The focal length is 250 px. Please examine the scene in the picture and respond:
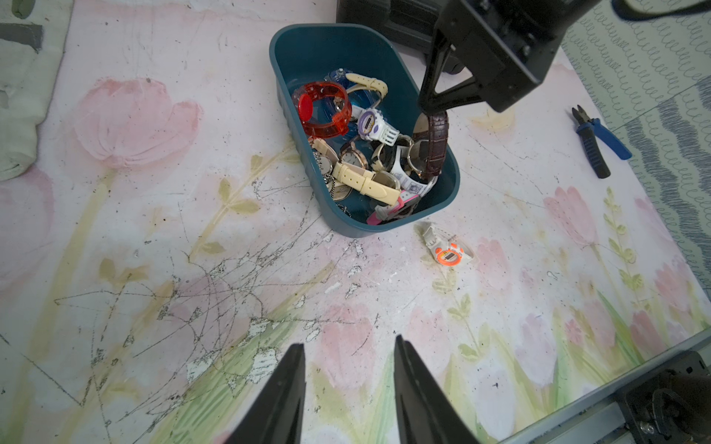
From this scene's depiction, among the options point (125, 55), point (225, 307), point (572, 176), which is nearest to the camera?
point (225, 307)

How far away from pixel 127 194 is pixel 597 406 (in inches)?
22.60

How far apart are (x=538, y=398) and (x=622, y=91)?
693 mm

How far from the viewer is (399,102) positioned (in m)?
0.33

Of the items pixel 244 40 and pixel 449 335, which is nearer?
pixel 449 335

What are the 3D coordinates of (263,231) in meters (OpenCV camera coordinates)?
(-0.091, 0.015, 0.261)

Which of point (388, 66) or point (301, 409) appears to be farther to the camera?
point (388, 66)

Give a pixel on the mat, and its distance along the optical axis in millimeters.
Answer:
(193, 269), 231 millimeters

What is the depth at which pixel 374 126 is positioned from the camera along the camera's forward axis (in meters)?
0.27

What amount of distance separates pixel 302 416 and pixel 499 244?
342 millimetres

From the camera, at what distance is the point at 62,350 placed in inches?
7.41

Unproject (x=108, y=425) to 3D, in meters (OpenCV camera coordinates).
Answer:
(-0.177, 0.144, 0.182)

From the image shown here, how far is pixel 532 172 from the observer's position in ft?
1.39

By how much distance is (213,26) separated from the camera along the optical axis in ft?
1.08

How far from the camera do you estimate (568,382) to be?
307 mm

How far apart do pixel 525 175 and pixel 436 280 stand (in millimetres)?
258

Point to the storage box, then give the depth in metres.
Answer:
[451,180], 0.280 metres

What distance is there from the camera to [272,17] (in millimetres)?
367

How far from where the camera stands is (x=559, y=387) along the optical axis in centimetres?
30.0
